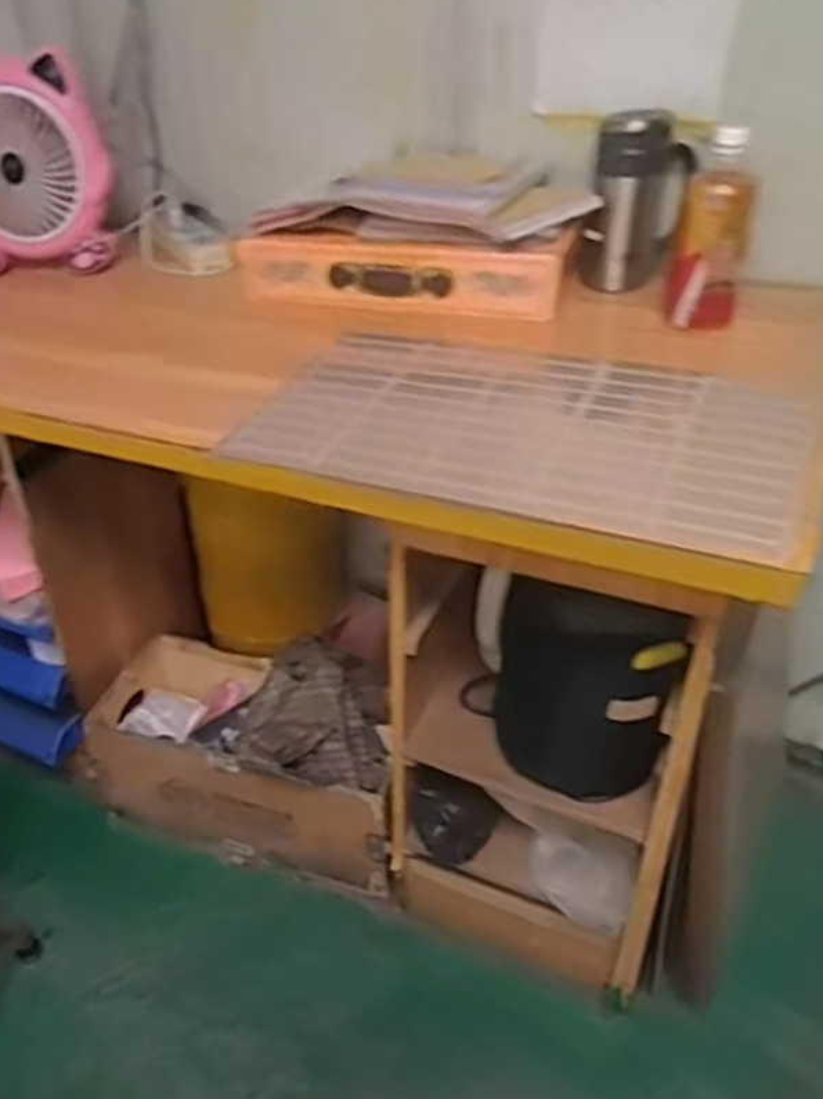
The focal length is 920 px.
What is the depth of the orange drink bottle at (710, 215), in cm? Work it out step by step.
Edges: (739, 126), (692, 331)
Real size ≈ 21.0 cm
Size in the image = √((739 − 692)² + (331 − 126)²) = 210 px
Distance from the camera = focal length × real size / size in the image = 920 × 21.0 / 210 = 92.0 cm
